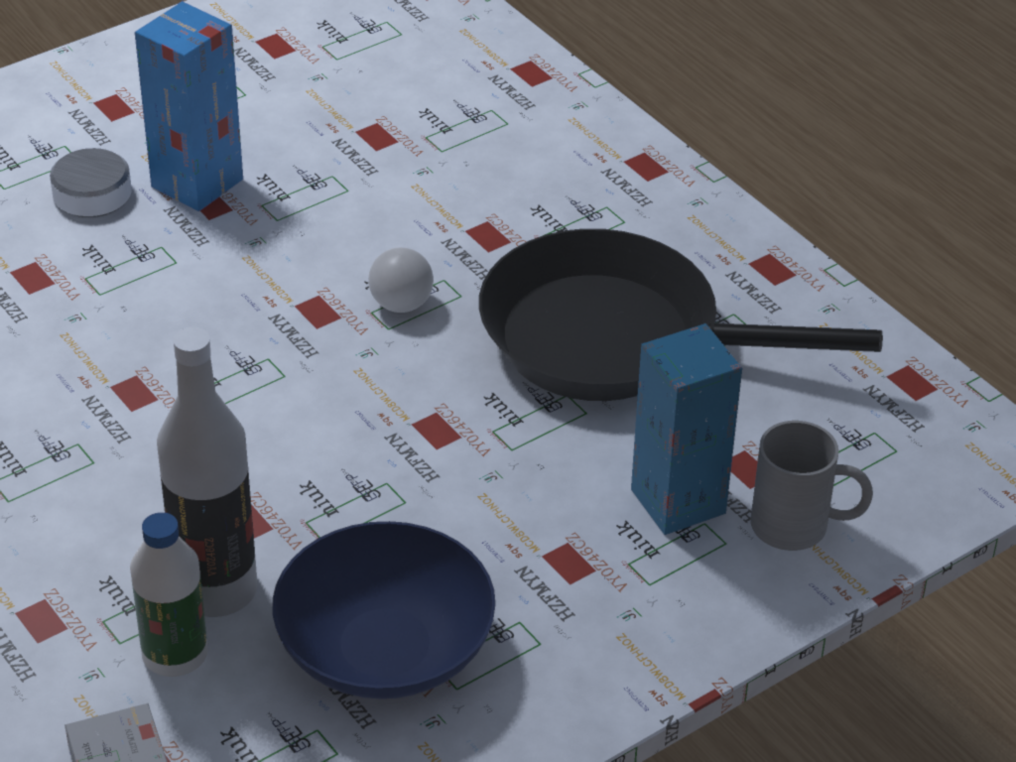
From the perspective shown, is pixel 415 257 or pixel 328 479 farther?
pixel 415 257

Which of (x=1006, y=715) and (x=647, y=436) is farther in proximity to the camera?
(x=1006, y=715)

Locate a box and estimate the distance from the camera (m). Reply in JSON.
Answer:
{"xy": [685, 428], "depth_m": 2.139}

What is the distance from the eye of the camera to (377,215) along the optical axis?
2.57 metres

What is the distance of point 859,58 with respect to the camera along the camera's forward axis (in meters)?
4.30

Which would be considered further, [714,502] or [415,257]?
[415,257]

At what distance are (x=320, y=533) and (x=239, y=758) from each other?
270 millimetres

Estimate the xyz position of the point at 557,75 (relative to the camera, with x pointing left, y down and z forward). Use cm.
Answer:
(-5.7, -35.4, 276.6)

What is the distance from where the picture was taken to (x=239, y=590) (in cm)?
213.4

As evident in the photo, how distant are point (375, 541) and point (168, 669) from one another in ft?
0.72

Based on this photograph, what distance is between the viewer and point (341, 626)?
213.2cm

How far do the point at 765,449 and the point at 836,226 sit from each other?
70.81 inches

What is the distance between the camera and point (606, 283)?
2.49 metres

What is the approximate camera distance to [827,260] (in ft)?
8.29

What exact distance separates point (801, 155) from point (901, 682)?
1172 millimetres

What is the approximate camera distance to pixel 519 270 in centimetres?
246.5

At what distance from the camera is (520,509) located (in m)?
2.25

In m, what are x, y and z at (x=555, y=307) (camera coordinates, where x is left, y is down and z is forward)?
(-0.049, -0.076, 2.458)
